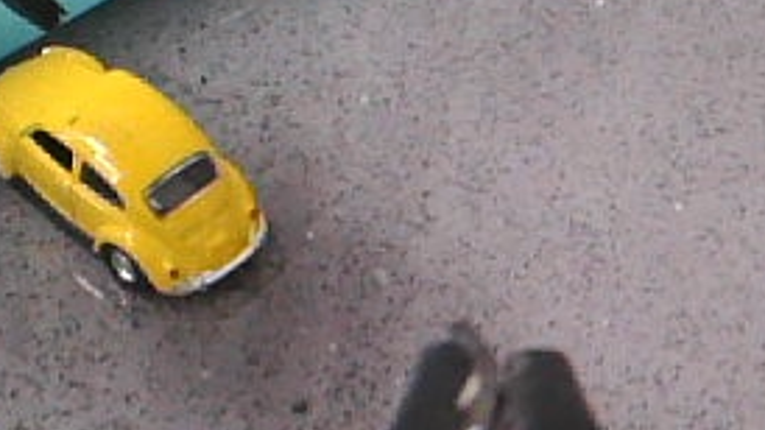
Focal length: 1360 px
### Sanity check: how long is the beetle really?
around 10.1 cm

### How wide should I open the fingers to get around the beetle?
around 4.9 cm

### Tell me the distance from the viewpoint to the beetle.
around 40.8 cm

